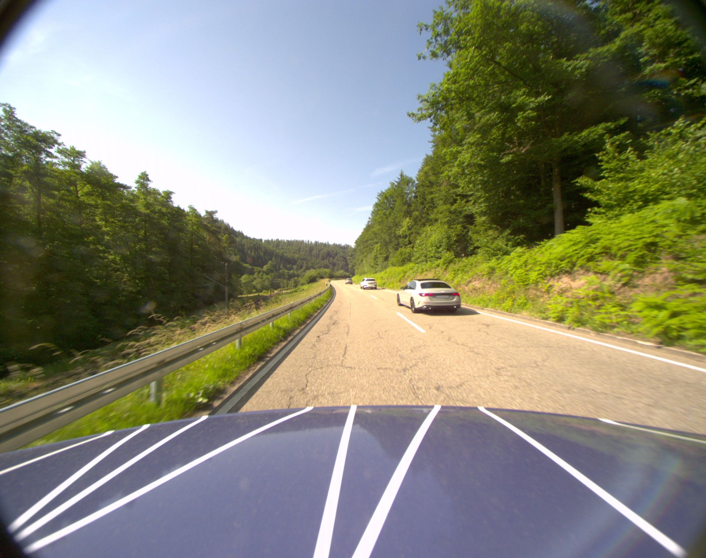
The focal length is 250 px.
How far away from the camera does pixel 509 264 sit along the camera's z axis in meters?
13.0

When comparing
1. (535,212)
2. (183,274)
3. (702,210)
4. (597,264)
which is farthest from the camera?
(183,274)

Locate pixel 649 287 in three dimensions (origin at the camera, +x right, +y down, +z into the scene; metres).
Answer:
(7.32, 0.13, 6.15)

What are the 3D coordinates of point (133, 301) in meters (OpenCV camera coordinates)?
(-32.57, 2.85, 36.62)

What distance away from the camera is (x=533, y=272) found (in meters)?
10.4

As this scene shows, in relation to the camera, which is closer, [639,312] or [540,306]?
[639,312]

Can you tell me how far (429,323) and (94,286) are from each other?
40.5 metres

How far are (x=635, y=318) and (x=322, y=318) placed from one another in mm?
9507

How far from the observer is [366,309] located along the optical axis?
13.3 metres

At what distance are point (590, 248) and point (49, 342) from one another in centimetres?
4212

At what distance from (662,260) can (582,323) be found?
233 centimetres

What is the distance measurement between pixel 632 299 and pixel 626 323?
78cm

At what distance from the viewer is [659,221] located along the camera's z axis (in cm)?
661

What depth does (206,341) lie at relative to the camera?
573 cm

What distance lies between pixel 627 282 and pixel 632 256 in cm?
108

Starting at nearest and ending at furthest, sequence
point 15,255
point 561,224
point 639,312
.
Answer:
point 639,312, point 561,224, point 15,255

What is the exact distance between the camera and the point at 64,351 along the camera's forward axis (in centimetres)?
2560

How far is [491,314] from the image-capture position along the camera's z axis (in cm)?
1055

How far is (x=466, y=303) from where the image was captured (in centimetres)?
827

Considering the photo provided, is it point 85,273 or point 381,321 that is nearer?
point 381,321

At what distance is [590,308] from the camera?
6.68m

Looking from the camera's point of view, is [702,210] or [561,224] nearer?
[702,210]

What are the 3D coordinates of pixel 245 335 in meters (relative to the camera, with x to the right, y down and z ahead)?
(-2.28, 1.13, 5.19)
